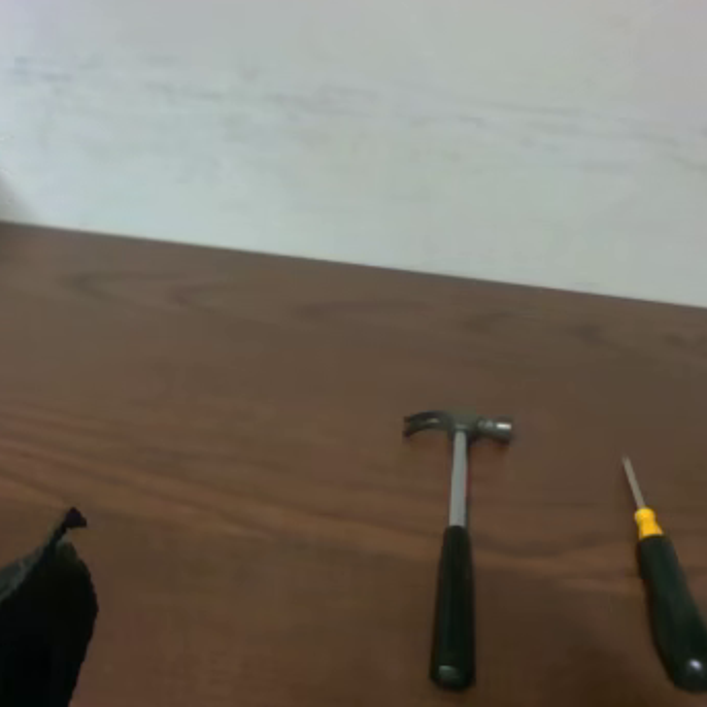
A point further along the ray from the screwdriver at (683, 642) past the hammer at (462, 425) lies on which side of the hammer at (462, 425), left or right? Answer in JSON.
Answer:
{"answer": "left"}
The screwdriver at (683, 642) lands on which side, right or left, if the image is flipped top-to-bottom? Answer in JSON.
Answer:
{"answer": "right"}
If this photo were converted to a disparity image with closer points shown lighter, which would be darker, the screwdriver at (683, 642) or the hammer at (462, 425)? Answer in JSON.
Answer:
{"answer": "the hammer"}
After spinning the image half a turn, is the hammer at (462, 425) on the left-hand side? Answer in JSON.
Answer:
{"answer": "yes"}
